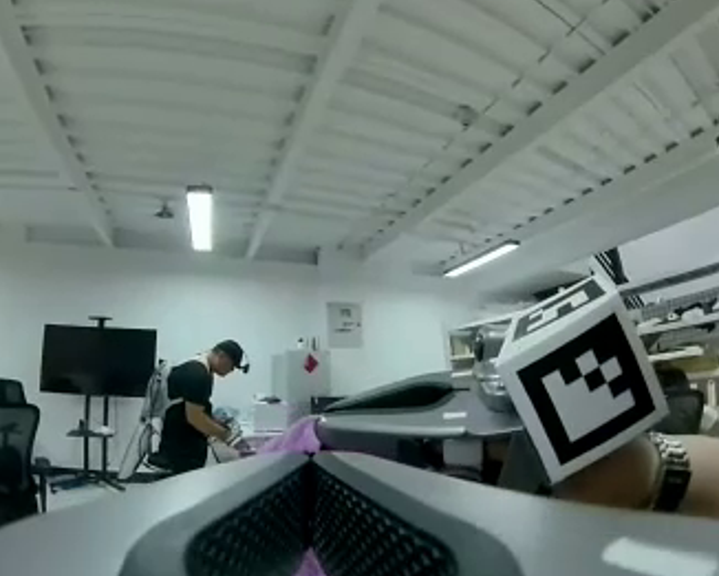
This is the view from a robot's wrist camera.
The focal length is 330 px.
Q: Give me the depth of the spot at pixel 545,40. Answer in metres. A rough figure will do. Just the number.
A: 2.0
Q: What is the depth value of the spot at pixel 470,157, in metres? A rough figure will do. Just the number.
A: 3.2
Q: How much further away from here is the spot at pixel 226,71 than the spot at pixel 188,495, in metres? A rough figure will do. Just the number.
A: 1.8
Q: From where this photo was taken, how far away is the spot at pixel 267,126, in metres? A rough figure will do. Just the number.
A: 2.4
Q: At what distance from the camera does the spot at pixel 261,104 appear, in metres? A rough figure will do. Just the number.
A: 2.2
Q: How far away does the spot at pixel 124,124 sit from the point where this was shot, in metres? A rough figure will do. Just the number.
A: 2.0
Q: Estimate the real-world distance between the spot at pixel 470,157 and the spot at pixel 261,104. Answer in metres. A rough figure will do. Just the number.
A: 2.1
